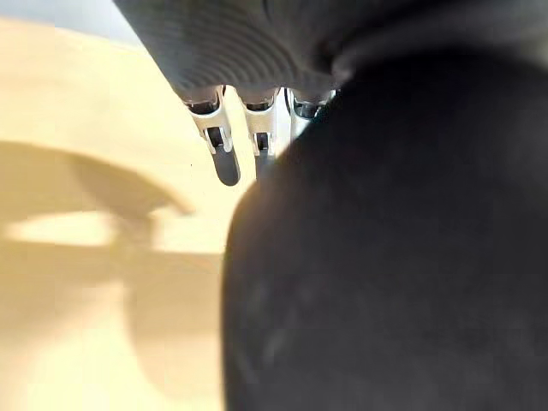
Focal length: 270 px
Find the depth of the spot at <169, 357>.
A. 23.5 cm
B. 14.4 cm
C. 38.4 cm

B

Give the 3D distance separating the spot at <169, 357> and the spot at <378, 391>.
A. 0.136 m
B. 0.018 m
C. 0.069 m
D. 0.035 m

A

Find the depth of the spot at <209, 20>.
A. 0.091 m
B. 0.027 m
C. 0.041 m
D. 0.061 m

D

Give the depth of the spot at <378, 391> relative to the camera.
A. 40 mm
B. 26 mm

A

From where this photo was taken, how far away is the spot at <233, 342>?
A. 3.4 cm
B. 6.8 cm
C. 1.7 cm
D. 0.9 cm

B

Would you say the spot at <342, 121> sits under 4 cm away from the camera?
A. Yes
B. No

B

